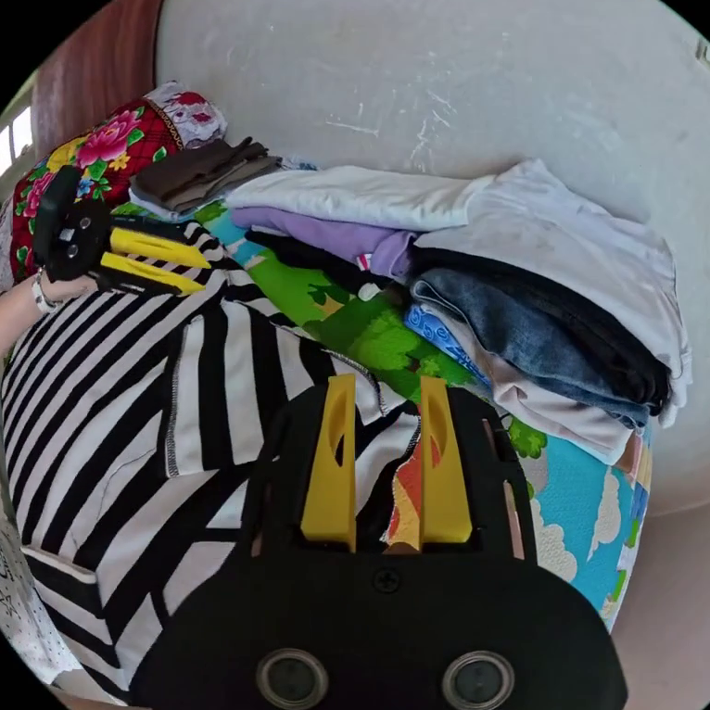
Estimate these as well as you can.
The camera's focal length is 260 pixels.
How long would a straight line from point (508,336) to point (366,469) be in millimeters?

181 mm

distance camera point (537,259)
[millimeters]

202 mm

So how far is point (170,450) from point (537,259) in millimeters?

422 mm

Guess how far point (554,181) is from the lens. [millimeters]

308 mm

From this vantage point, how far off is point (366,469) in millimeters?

224 mm

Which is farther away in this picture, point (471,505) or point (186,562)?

point (186,562)

